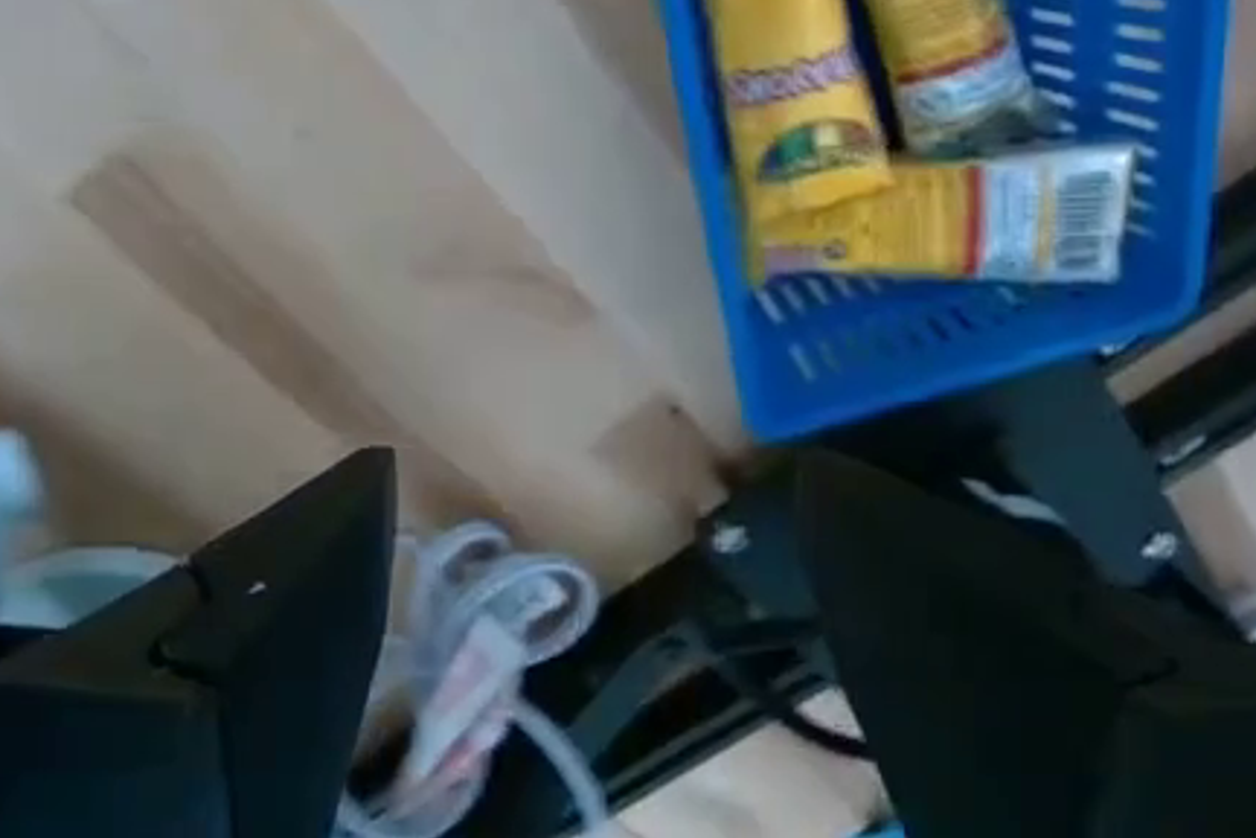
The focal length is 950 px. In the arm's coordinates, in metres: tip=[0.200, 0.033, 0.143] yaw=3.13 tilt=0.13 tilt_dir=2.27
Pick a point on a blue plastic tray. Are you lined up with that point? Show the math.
Blue plastic tray: at (1056, 53)
Going straight down, the gripper lands at: (500, 133)
Error right in the picture ≈ 0.137 m
Error up in the picture ≈ 0.022 m
Picture right, in the arm's axes = (cos(yaw), sin(yaw)) = (cos(3.13), sin(3.13)) = (-1.000, 0.012)
Picture up, in the arm's axes = (-sin(yaw), cos(yaw)) = (-0.012, -1.000)
Move = error right × picture right + error up × picture up = 0.137 × (-1.000, 0.012) + 0.022 × (-0.012, -1.000) = (-0.137, -0.020) m
Goal = tip + move = (0.200, 0.033) + (-0.137, -0.020) = (0.063, 0.013) m
Distance to move = √((-0.137)² + (-0.020)²) = 0.138 m
Lined up (within 0.02 m)? 0.138 ≥ 0.02, so no
